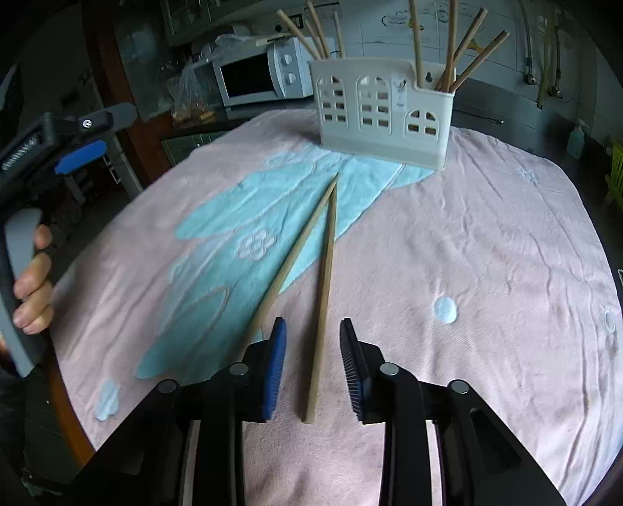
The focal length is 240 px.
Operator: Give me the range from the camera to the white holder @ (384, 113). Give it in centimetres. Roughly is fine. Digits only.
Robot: 25
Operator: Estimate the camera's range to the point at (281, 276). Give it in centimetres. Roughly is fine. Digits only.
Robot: 19
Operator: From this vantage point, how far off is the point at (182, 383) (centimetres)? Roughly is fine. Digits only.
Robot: 14
